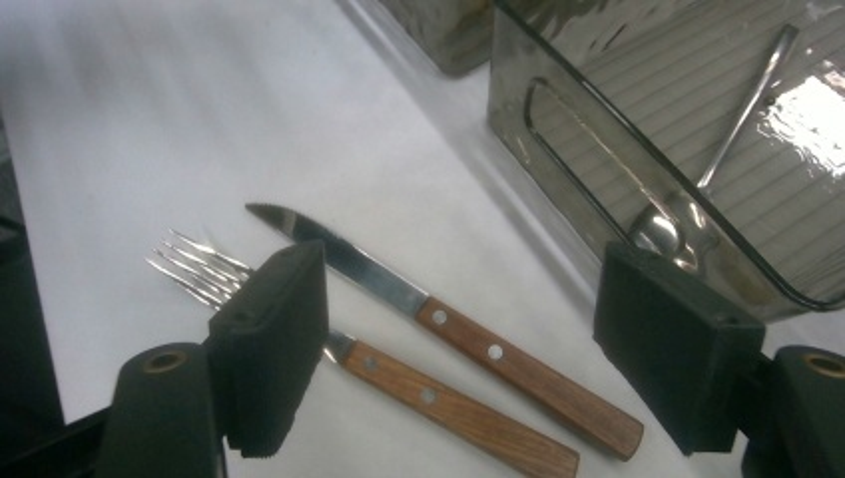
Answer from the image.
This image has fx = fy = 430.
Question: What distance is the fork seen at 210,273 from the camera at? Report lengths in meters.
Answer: 0.21

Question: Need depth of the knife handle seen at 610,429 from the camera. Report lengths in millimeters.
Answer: 162

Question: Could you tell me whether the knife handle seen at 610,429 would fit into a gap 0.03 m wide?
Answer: Yes.

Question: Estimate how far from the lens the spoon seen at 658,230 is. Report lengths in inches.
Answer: 8

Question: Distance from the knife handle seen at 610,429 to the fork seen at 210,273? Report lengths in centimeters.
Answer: 19

